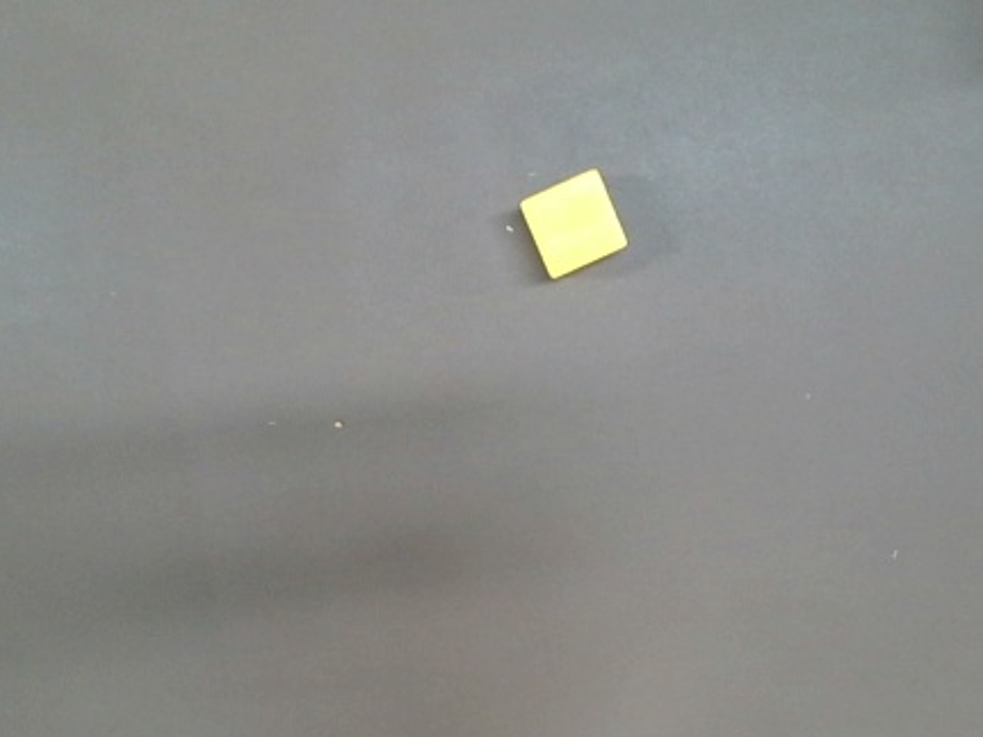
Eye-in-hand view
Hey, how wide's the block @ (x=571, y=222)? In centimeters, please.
Roughly 5.2 centimeters.

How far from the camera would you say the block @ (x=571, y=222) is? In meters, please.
It's 0.518 meters away.

